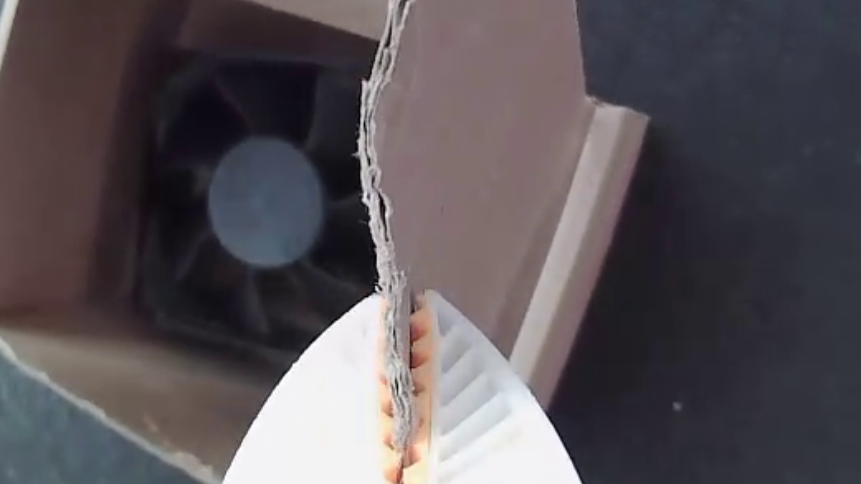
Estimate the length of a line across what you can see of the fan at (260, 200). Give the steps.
Real size ≈ 10.2 cm
Edge pixels: (250, 353), (271, 58)
Size in the image = √((271 − 250)² + (353 − 58)²) = 296 px
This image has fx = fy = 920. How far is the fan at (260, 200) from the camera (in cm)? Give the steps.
Distance from the camera = focal length × real size ÷ size in the image = 920 × 10.2 ÷ 296 = 31.7 cm
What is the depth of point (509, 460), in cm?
11.5
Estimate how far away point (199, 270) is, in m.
0.317
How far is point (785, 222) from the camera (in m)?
0.256
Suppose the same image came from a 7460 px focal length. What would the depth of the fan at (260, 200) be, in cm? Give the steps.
Distance from the camera = focal length × real size ÷ size in the image = 7460 × 10.2 ÷ 296 = 257.1 cm
